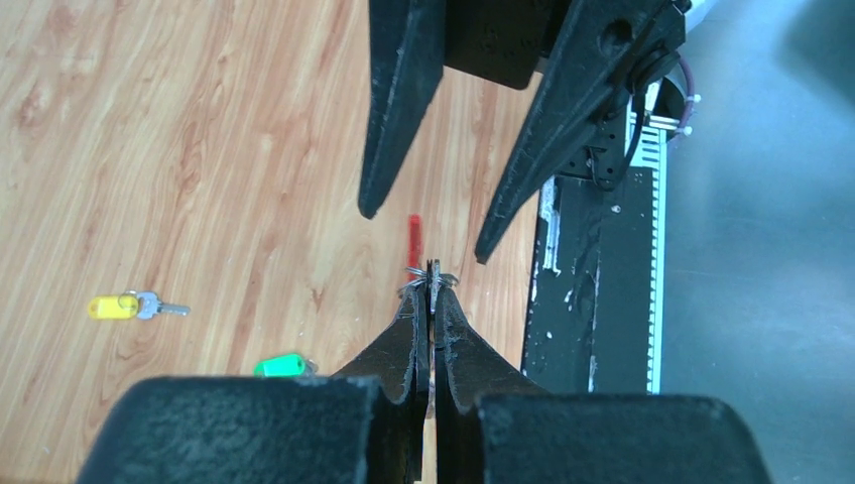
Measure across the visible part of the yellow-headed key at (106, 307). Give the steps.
Physical size ≈ 4.9 cm
Edge pixels: (89, 307), (138, 307)
Size in pixels = 138 − 89 = 49 px
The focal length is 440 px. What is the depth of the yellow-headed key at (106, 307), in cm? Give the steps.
Depth = focal length × physical size / size in pixels = 440 × 4.9 / 49 = 44.0 cm
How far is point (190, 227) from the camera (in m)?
0.44
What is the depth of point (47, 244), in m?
0.43
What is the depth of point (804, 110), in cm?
49.0
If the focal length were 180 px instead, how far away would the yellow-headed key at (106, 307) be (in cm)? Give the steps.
Depth = focal length × physical size / size in pixels = 180 × 4.9 / 49 = 18.0 cm
